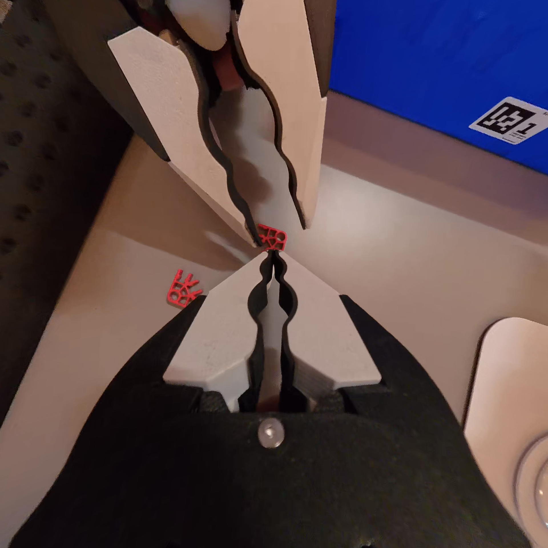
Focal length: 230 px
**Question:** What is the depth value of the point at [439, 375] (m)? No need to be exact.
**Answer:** 0.17 m

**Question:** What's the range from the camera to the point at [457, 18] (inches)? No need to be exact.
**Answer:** 5 in

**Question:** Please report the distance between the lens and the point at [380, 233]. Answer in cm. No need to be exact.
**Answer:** 18 cm

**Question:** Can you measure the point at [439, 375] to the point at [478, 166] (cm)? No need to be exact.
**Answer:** 17 cm

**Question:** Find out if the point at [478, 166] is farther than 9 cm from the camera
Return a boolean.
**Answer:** True

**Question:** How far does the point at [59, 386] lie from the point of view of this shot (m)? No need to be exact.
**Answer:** 0.16 m

